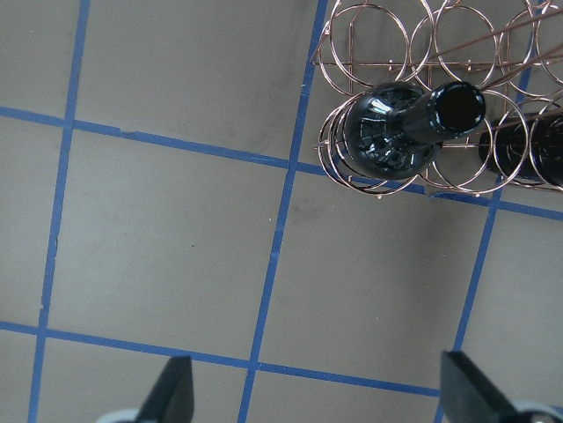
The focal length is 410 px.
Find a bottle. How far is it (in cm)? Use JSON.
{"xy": [398, 125], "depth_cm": 25.9}
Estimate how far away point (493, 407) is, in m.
0.109
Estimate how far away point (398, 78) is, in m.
0.431
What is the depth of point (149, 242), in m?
0.455
